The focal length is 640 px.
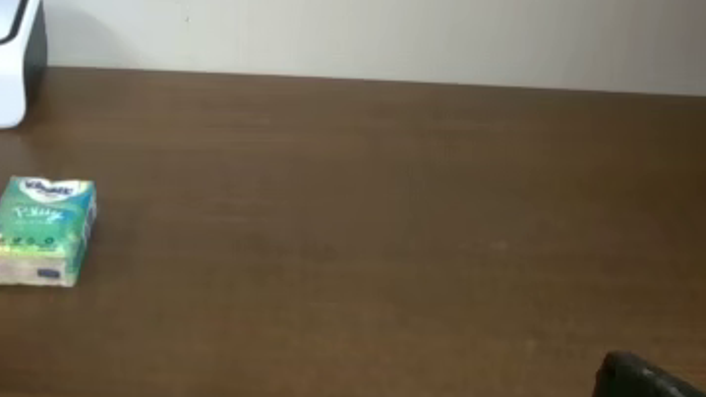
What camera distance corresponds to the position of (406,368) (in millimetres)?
330

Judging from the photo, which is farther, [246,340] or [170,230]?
[170,230]

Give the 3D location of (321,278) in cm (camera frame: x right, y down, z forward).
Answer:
(-2.0, 4.6, 37.9)

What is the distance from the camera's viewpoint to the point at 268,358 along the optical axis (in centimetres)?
32.1

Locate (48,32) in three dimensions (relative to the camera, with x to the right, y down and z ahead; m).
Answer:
(-0.297, -0.161, 0.578)

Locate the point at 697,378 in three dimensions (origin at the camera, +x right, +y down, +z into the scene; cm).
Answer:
(17.1, 9.0, 35.5)

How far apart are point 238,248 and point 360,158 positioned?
0.149 metres

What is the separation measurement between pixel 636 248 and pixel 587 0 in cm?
28.3

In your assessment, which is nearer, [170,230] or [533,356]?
[533,356]

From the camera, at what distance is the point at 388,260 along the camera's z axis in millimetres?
401

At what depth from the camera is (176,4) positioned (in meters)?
0.580

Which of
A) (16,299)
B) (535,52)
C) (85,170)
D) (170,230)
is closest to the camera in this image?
(16,299)

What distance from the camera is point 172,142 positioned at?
490mm

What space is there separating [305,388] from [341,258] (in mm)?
102

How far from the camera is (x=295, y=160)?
0.488m

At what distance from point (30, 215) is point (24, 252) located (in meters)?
0.027

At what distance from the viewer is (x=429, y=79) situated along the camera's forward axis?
650 millimetres

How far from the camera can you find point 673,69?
67.4cm

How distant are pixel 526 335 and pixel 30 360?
255 mm

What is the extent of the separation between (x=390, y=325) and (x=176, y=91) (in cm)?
33.1

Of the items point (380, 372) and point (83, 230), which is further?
point (83, 230)

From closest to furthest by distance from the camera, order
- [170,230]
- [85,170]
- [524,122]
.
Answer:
[170,230]
[85,170]
[524,122]

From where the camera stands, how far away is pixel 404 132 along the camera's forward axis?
1.797 feet
